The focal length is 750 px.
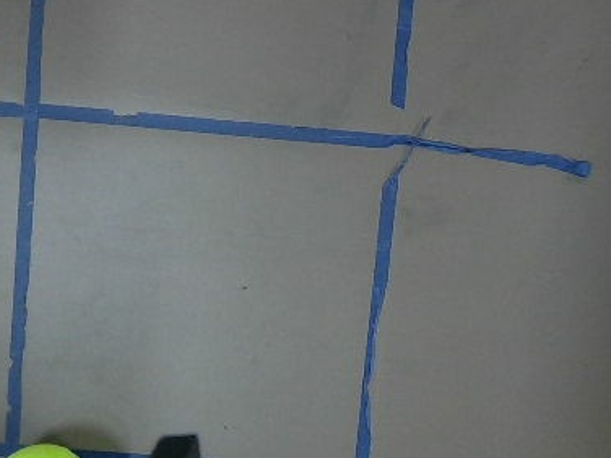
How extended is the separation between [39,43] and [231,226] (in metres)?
0.176

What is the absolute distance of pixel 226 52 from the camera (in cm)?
50.3

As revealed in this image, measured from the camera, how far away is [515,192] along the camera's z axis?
19.94 inches

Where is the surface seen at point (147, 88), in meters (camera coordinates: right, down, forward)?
(-0.106, -0.094, 0.511)

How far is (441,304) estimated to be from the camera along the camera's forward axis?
522mm

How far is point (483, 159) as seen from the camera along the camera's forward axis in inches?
19.85

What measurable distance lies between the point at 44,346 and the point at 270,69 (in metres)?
0.247

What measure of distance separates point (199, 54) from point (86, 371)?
0.233 meters

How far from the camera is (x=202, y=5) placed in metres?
0.499

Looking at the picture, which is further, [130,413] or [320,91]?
[130,413]

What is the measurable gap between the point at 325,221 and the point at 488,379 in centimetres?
15.9

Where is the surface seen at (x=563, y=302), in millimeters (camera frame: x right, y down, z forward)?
(179, 52, 517)

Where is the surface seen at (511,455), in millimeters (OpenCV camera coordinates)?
(146, 161, 537)

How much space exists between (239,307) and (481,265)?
17.0 cm

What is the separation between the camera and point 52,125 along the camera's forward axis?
0.519 metres

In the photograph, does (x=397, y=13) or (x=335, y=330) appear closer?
(x=397, y=13)

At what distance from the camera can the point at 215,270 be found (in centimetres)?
52.8

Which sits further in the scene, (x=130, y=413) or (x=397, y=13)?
(x=130, y=413)

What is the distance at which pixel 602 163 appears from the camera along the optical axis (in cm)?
49.9

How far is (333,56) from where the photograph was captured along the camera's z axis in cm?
49.9

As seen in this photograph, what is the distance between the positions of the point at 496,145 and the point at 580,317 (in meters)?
0.135
